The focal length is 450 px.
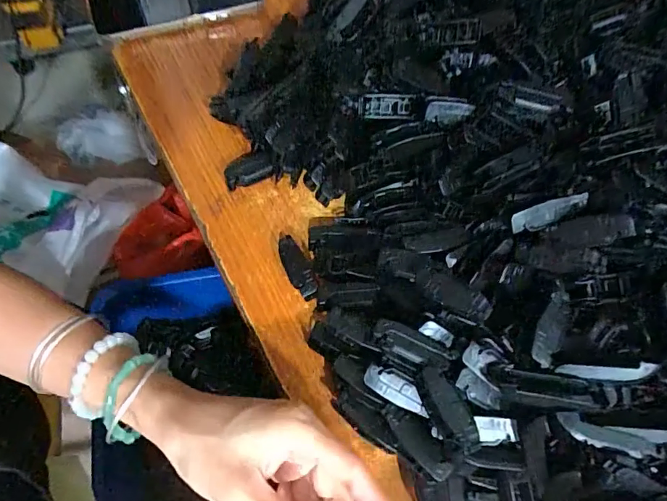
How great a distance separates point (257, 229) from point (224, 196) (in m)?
0.04

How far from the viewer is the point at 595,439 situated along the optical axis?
0.24m

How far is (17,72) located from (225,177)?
116.1 cm

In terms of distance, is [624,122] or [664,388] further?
[624,122]

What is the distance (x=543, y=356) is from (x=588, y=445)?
0.158ft

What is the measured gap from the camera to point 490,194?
1.016 feet

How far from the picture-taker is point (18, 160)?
3.149 feet

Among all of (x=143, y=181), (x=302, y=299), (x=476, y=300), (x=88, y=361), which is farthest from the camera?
(x=143, y=181)

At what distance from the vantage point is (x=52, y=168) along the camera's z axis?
3.492ft

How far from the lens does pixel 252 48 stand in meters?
0.41

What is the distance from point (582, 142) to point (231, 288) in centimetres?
25.7

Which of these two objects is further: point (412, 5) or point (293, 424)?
point (412, 5)

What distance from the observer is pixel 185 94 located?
41.6 cm

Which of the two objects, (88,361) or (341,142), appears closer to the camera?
(88,361)

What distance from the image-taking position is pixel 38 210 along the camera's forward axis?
91.5 cm

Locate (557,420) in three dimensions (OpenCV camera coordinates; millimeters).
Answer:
(116, 90, 246)

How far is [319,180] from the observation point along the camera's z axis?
36.3cm

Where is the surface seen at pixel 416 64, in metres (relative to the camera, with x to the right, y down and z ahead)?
(0.058, -0.133, 0.340)

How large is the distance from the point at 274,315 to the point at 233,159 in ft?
0.46

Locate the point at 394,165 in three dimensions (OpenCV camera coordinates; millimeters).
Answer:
(42, -60, 333)

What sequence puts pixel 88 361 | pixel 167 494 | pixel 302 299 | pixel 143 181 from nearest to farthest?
pixel 88 361
pixel 302 299
pixel 167 494
pixel 143 181

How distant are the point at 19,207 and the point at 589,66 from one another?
3.318 ft

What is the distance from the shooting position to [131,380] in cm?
25.4
